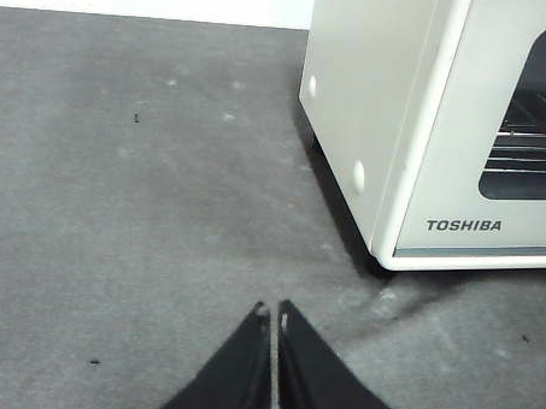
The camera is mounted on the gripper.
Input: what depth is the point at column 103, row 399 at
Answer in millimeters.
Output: 234 millimeters
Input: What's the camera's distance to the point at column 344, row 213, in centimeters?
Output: 37.0 centimeters
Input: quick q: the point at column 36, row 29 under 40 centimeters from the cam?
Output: No
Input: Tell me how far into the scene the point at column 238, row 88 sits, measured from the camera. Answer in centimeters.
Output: 52.3 centimeters
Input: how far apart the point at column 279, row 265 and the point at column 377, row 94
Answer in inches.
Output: 4.4 inches
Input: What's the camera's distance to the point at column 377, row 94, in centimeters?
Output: 28.0 centimeters
